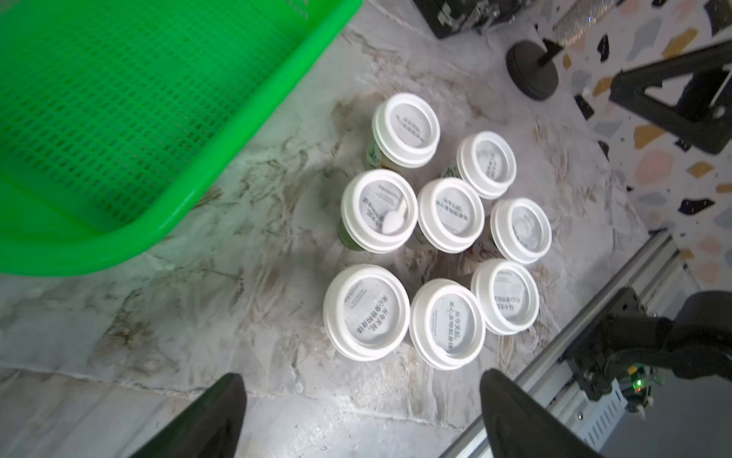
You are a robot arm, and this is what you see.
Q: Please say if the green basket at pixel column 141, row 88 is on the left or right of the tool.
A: left
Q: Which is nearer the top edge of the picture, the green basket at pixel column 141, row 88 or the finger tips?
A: the green basket at pixel column 141, row 88
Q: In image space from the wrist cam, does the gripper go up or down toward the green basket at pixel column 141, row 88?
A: up
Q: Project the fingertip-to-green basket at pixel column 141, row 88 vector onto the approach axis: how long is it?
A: roughly 21.9 centimeters
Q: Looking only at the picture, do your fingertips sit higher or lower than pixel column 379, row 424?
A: higher
